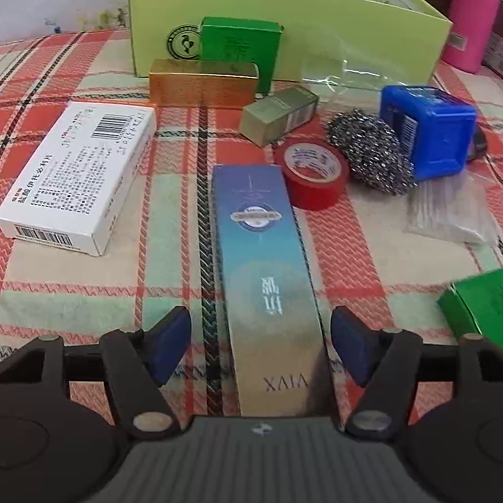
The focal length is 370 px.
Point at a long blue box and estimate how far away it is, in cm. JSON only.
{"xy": [281, 369], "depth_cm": 12.7}
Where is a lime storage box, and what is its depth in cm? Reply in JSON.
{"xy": [340, 15], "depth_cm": 26.0}
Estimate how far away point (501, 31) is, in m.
0.403
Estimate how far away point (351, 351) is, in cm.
11.3
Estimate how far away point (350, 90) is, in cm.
27.8
